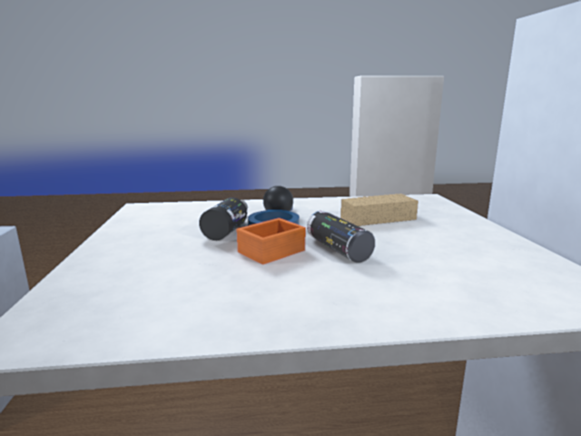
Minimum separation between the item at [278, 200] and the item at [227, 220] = 3.7 centimetres
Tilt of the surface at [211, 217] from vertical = 0°
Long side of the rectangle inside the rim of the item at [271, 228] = 7.8 centimetres
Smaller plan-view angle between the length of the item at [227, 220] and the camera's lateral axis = 75°
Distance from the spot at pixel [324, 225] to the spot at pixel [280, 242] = 8.5 centimetres
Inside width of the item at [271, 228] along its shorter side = 5.7 centimetres
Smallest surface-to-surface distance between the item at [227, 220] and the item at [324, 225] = 13.0 centimetres
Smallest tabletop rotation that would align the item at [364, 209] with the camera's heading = 72°
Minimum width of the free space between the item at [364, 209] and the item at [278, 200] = 10.0 centimetres
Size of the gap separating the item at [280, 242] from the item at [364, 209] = 15.9 centimetres
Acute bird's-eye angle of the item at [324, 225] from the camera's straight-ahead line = 27°
